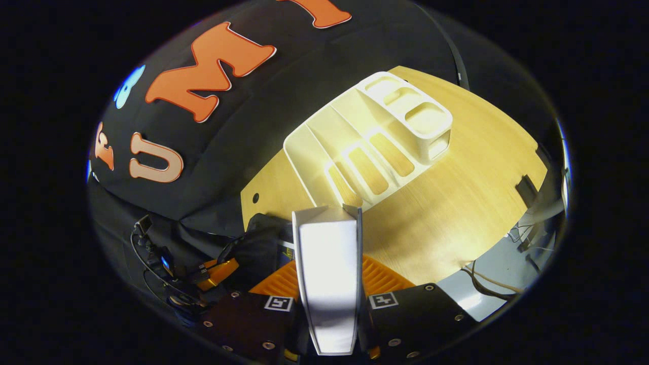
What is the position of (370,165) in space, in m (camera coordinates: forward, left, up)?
(0.434, -0.126, 0.069)

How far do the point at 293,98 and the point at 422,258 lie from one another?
655 millimetres

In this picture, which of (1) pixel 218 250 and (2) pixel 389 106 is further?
(1) pixel 218 250

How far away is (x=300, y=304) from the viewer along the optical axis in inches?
3.06

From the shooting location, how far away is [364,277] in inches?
3.88

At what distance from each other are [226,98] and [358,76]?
479 mm

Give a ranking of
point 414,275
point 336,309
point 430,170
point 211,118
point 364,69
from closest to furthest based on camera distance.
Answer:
point 336,309, point 414,275, point 430,170, point 211,118, point 364,69

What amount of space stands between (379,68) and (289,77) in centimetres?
37.6

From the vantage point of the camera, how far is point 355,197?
430 millimetres

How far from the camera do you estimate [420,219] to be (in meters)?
0.318

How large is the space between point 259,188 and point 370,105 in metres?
0.603

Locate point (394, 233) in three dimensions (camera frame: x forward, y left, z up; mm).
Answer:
(343, -161, -124)

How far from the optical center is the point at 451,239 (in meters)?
0.261

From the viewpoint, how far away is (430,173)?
1.087 ft

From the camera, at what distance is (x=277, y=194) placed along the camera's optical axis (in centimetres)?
62.6

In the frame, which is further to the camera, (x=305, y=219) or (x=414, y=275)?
(x=414, y=275)

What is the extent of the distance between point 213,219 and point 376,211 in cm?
101.6

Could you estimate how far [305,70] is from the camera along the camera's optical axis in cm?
38.9

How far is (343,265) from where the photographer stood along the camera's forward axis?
84mm

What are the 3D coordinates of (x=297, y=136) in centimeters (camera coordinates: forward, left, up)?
(38.2, 6.8, 14.3)

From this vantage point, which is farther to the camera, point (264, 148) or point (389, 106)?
point (264, 148)

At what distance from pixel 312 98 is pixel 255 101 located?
207mm

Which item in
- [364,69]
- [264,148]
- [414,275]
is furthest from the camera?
[264,148]
